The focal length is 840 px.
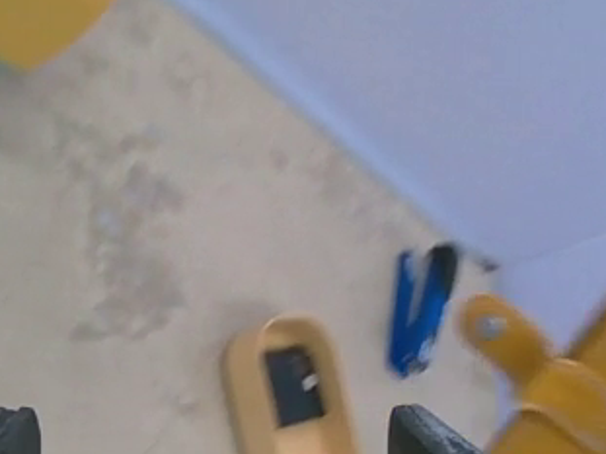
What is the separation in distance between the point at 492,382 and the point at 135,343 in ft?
1.75

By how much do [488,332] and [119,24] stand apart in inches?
19.94

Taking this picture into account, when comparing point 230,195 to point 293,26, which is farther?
point 293,26

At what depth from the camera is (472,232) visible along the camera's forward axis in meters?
1.06

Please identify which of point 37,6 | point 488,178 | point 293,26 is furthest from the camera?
point 488,178

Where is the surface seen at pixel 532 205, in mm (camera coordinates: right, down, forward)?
(271, -24, 1015)

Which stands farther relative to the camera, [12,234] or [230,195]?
[230,195]

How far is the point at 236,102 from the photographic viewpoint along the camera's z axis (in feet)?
2.59

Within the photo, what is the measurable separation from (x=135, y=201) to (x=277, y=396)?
190 millimetres

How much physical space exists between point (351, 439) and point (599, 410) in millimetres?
446

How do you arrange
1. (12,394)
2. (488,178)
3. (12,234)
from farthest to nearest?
(488,178), (12,234), (12,394)

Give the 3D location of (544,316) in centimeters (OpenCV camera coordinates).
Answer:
(29.6, 11.2, 104.5)

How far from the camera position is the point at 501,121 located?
2.942 feet

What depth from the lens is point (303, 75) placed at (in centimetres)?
85.2

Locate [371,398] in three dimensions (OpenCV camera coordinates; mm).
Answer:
(64, 165, 798)

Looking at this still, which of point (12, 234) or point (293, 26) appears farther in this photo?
point (293, 26)

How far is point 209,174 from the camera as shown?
72.4 centimetres

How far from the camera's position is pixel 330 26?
0.80 meters

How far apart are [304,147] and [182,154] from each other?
0.18 m

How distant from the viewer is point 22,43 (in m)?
0.45

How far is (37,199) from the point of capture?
572mm

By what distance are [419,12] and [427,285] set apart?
0.27 meters

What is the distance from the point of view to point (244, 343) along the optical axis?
650 mm
